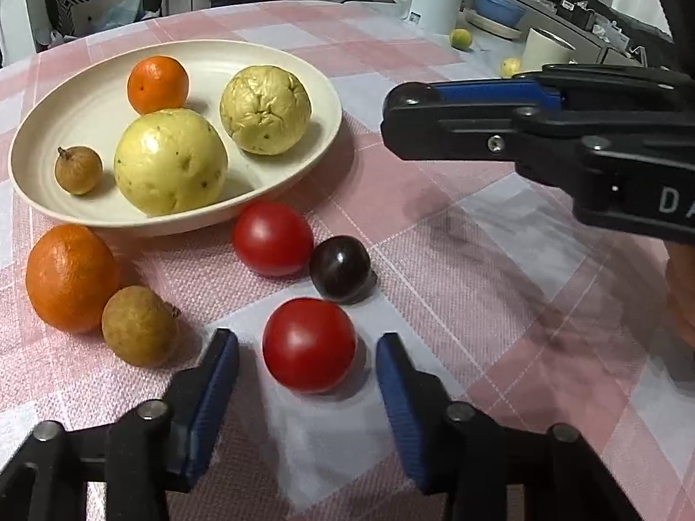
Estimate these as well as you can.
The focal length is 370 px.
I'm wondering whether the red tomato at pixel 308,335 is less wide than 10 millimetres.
no
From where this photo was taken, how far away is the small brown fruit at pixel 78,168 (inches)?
6.1 inches
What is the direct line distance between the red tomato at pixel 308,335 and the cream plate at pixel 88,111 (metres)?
0.225 metres
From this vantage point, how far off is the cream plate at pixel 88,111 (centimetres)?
21.6 centimetres
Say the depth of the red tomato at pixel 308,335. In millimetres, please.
111 millimetres
